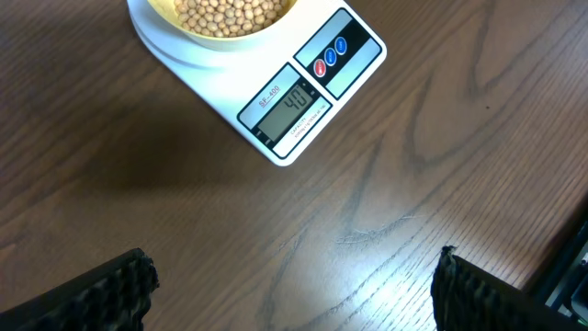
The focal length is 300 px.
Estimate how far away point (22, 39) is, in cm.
26.6
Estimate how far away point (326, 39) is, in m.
0.268
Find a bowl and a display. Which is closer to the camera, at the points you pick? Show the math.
Bowl: at (243, 42), depth ≈ 22.8 cm
Display: at (295, 104), depth ≈ 26.2 cm
Comparison: 22.8 < 26.2
Answer: bowl
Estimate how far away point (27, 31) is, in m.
0.267
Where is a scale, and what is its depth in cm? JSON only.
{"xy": [278, 86], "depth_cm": 26.0}
